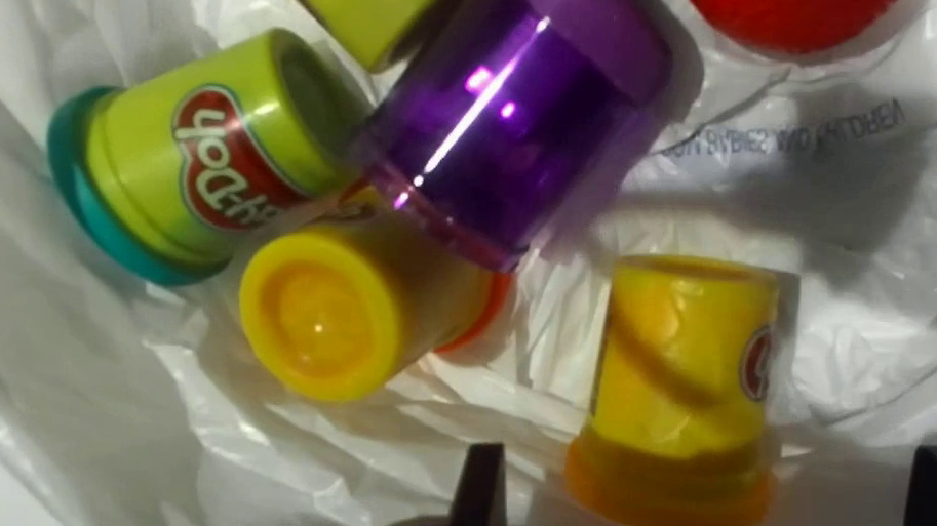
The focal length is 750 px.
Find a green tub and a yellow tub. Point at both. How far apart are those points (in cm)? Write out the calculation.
Green tub: pixel (184, 162), depth: about 16.1 cm
Yellow tub: pixel (681, 353), depth: about 15.7 cm
Offset across the image: about 11.3 cm
Depth offset = 16.1 - 15.7 = 0.4 cm
Distance = sqrt(offset across the image^2 + depth offset^2) = sqrt(11.3^2 + 0.4^2) = 11.3 cm
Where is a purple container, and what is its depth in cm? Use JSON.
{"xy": [533, 128], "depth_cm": 14.3}
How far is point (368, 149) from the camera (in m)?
0.149
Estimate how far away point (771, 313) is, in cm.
16.3
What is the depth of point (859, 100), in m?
0.159
